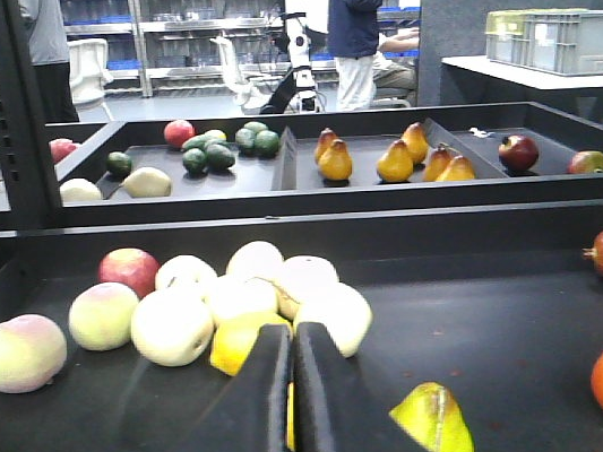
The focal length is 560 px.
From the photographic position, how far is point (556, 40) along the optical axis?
2.091 meters

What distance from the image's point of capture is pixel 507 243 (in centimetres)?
83.9

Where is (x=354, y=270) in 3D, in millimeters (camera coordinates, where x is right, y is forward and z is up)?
(77, 812, -65)

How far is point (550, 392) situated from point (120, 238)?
580 millimetres

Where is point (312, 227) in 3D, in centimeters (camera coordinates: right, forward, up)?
(1.6, 81.6, -0.3)

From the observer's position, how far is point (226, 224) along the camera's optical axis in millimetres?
810

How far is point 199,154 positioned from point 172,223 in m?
0.486

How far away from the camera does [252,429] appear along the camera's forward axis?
76 millimetres

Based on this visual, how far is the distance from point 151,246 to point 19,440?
1.129 ft

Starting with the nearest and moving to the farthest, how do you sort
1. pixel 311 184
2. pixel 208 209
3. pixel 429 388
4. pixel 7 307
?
1. pixel 429 388
2. pixel 7 307
3. pixel 208 209
4. pixel 311 184

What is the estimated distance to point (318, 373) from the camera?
0.093 meters

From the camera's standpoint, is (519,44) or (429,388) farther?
(519,44)

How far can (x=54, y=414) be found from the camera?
0.545m

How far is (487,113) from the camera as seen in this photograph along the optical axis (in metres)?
1.575

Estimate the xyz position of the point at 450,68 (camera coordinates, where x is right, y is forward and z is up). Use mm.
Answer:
(779, 2953, 826)

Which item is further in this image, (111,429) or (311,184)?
(311,184)

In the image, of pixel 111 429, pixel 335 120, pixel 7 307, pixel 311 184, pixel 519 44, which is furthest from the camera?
pixel 519 44

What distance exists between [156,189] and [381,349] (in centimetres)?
60.2

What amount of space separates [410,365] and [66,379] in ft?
1.202

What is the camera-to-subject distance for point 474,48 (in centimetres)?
294.4

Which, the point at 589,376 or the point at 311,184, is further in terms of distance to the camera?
the point at 311,184

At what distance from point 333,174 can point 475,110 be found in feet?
1.990

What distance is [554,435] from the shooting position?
1.636ft
